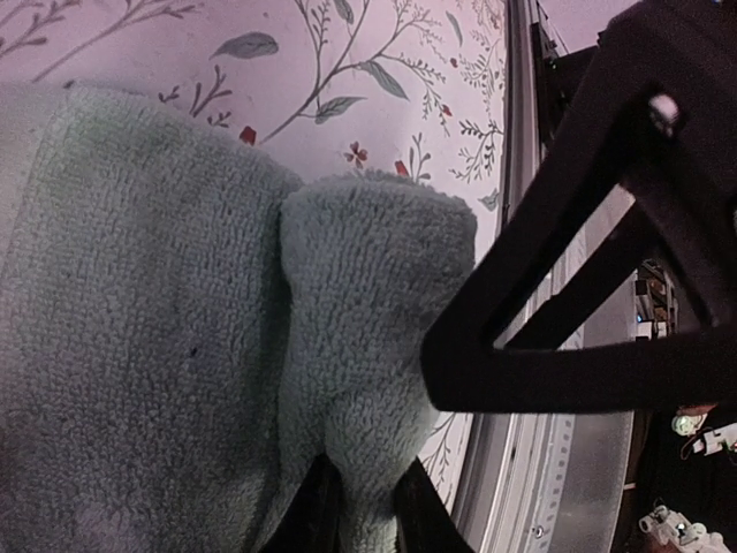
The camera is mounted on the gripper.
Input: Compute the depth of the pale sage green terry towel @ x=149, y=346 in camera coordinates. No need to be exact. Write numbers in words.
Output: seven centimetres
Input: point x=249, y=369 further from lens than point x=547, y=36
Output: no
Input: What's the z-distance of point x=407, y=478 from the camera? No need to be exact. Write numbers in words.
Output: eight centimetres
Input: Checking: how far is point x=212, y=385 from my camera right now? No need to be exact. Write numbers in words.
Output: eight centimetres
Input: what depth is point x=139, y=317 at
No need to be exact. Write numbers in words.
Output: seven centimetres
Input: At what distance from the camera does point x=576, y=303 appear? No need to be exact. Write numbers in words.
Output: ten centimetres
